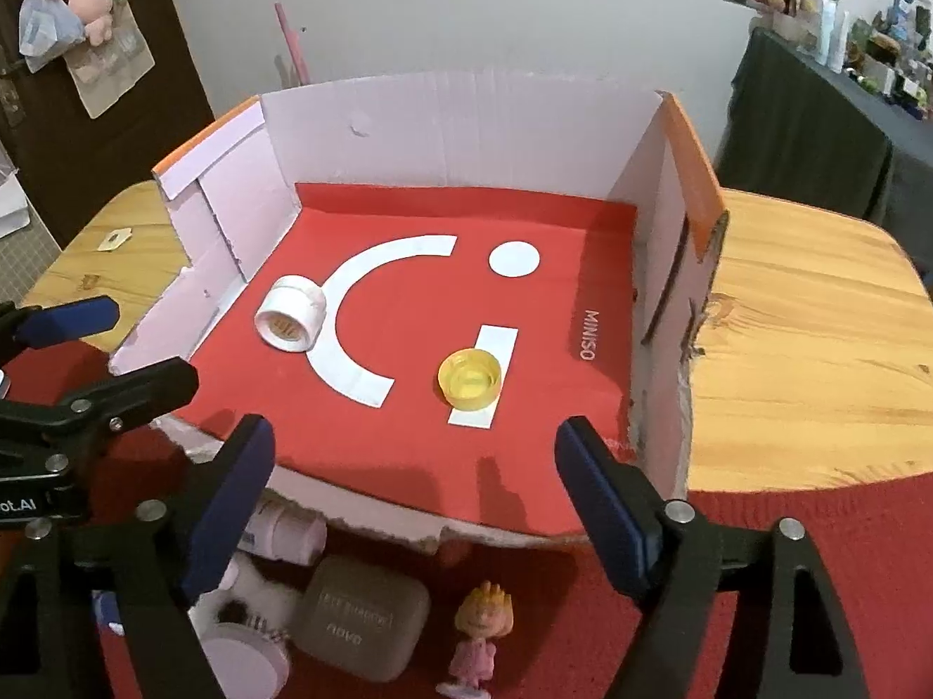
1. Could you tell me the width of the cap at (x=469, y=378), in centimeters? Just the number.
3.3
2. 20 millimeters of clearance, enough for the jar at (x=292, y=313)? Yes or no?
no
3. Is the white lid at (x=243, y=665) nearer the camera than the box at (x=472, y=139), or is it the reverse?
white lid
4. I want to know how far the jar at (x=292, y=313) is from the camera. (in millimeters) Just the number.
227
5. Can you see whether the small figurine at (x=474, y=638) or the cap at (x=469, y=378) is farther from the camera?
cap
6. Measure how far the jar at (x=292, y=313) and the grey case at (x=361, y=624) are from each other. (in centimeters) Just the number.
15.8
